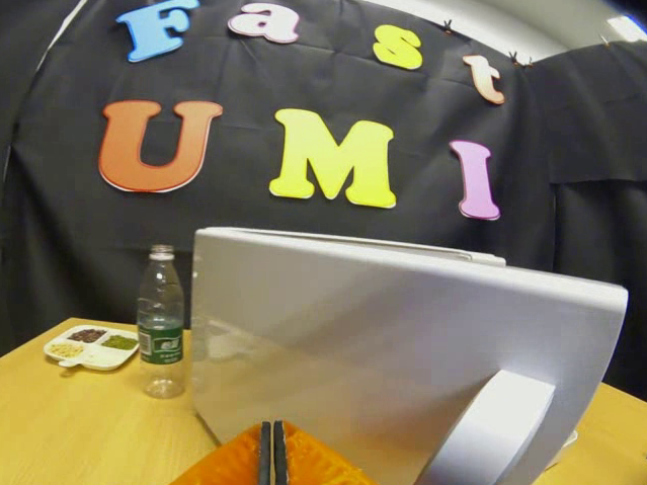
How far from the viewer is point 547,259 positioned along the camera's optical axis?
965mm

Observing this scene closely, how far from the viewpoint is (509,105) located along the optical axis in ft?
3.21

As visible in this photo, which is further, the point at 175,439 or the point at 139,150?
the point at 139,150

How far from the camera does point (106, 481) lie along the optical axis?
0.516ft

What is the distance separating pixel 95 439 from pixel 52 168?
700 mm

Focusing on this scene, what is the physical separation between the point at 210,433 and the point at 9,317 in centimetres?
64.9

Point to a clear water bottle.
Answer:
(160, 320)

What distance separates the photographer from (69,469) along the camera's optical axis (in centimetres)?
15.0

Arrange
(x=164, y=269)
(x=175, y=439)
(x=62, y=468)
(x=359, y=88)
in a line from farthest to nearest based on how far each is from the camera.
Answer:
(x=359, y=88)
(x=164, y=269)
(x=175, y=439)
(x=62, y=468)

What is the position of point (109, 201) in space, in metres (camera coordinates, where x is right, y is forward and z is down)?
(-0.484, 0.626, -0.124)

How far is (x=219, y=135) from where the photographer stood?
0.73 metres

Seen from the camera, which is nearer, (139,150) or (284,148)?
(139,150)

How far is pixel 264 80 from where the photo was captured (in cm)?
77.5

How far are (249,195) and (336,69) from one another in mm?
520

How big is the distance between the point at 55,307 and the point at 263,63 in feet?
3.01

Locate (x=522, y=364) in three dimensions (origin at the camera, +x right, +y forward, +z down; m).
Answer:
(0.077, 0.097, 0.047)

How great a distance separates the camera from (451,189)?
0.88m

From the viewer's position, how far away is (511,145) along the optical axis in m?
0.95
